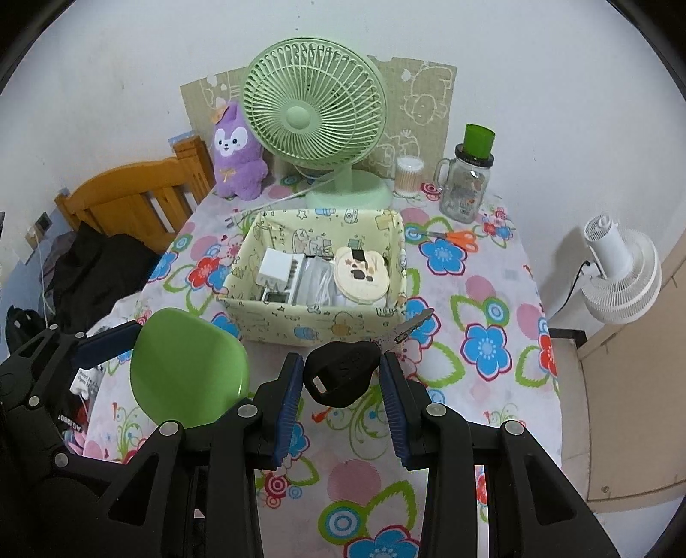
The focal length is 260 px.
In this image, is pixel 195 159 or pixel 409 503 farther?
pixel 195 159

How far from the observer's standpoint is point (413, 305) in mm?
358

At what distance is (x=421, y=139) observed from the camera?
46.9 cm

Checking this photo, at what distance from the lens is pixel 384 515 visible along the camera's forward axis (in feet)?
0.68

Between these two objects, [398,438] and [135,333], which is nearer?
[398,438]

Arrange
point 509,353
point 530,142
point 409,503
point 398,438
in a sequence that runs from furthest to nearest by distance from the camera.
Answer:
point 530,142 → point 509,353 → point 409,503 → point 398,438

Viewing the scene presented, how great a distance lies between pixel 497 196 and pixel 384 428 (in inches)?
22.10

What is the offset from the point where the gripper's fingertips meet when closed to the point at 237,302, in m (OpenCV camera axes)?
(-0.106, -0.027, 0.126)

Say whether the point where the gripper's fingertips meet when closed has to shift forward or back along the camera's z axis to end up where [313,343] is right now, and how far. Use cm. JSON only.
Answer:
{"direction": "forward", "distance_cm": 17.9}

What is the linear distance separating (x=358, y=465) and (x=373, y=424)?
0.05 meters

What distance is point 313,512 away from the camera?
0.21 meters

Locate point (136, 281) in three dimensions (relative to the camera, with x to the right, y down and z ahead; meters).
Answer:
(-0.700, -0.043, 0.705)

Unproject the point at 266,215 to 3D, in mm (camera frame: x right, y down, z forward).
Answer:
(-102, -108, 344)

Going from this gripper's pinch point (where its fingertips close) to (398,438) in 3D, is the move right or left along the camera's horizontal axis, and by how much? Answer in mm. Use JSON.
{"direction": "right", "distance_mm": 18}

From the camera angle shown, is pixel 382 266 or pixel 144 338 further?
pixel 382 266

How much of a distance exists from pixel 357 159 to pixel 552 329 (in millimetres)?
1270

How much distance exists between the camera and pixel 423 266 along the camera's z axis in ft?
1.30

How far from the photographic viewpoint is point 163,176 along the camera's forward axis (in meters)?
0.55

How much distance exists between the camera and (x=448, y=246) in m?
0.42

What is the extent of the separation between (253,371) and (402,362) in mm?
187

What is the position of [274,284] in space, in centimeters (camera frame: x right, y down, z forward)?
(-8.5, -1.2, 33.2)

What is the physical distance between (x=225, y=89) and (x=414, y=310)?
587mm

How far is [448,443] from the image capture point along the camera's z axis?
0.06 metres

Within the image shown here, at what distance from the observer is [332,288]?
0.32 meters

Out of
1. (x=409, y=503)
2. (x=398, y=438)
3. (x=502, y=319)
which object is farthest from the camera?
(x=502, y=319)

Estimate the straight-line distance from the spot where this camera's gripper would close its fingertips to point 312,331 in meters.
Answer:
0.15

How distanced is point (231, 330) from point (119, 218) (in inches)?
32.51
